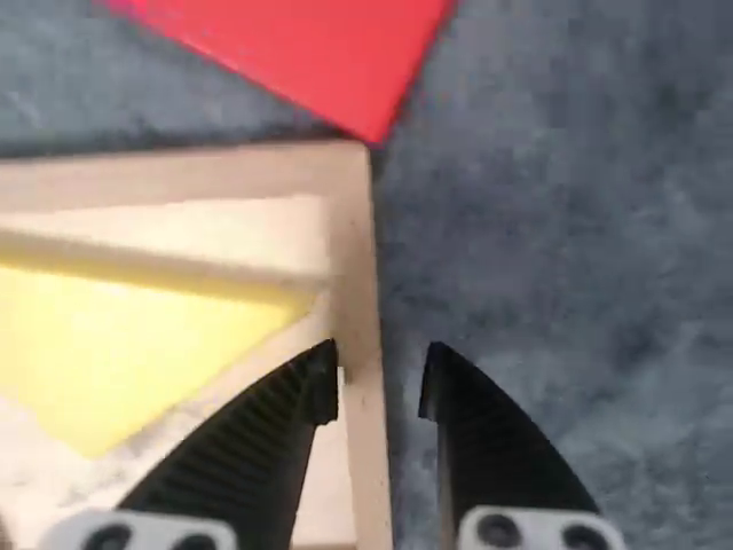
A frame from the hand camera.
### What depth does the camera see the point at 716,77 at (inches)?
Somewhere near 4.0 inches.

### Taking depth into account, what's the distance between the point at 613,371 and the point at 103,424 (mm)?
126 millimeters

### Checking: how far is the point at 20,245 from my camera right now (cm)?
I'd say 11.5 centimeters.

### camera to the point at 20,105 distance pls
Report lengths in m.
It's about 0.105 meters away.

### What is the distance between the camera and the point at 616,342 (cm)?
Somewhere near 12.3 centimeters.

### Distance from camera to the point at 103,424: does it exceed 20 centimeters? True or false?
False.

